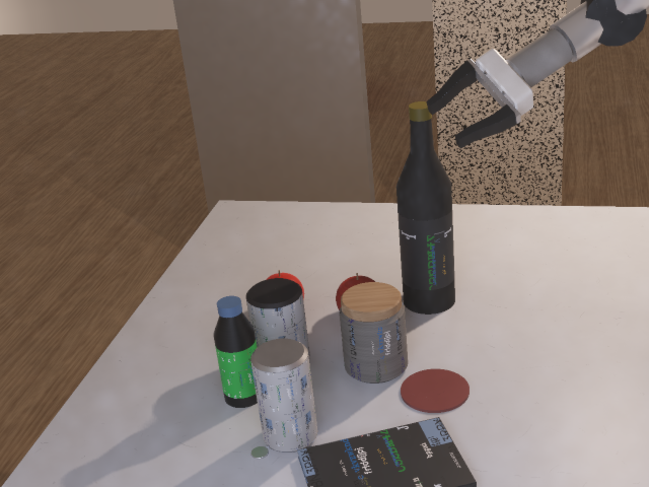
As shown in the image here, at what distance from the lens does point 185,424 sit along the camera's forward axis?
1164 mm

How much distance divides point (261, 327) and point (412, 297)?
247 millimetres

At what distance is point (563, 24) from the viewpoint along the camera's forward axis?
105.2 cm

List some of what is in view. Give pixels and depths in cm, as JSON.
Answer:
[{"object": "can", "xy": [277, 310], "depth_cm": 119.0}, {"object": "bottle", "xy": [425, 221], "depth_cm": 126.9}]

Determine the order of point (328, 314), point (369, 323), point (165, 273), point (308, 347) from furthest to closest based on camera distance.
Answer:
point (165, 273)
point (328, 314)
point (308, 347)
point (369, 323)

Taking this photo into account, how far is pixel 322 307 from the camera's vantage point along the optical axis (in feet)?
4.528

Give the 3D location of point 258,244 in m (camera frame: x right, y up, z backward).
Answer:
(-0.113, -0.001, -1.584)

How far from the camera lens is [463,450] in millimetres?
1072

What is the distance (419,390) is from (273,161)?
5.535 feet

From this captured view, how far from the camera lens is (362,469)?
1045 mm

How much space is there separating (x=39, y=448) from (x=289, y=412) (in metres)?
0.327

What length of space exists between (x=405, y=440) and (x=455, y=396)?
0.361ft

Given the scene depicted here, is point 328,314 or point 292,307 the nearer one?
point 292,307

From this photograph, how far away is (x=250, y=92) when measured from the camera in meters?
2.696

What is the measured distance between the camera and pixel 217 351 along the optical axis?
3.800ft

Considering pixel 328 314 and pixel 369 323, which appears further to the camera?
pixel 328 314

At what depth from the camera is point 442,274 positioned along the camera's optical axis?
131.1cm

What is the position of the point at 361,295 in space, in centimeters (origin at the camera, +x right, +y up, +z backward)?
(4.7, -6.6, -118.8)
